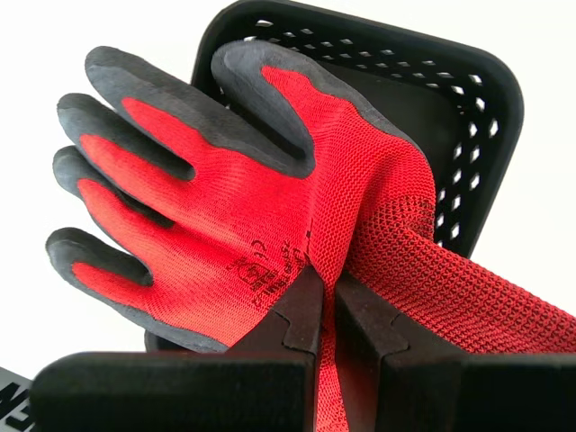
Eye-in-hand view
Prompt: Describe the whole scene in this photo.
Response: A black gripper is pinching a red and dark grey work glove, whose fingers point toward the upper left. Behind it is a black container with rows of small holes in its sides, resting on a white surface.

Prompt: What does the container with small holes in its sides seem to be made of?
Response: Black plastic

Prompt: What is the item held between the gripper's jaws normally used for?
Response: Protecting the hands during work

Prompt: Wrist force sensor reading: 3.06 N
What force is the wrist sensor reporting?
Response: 3.06 N

Prompt: Say the depth of the basket near (469, 99).
Response: 16.4 centimetres

Prompt: Please tell me the depth of the spot at (398, 67) as seen from the camera.
Response: 16.8 centimetres

Prompt: What margin of depth does the spot at (476, 72) have over the spot at (400, 357)?
Response: 8.2 centimetres

Prompt: Between the spot at (337, 347) and the spot at (398, 67), what's the distance?
Response: 13.9 centimetres

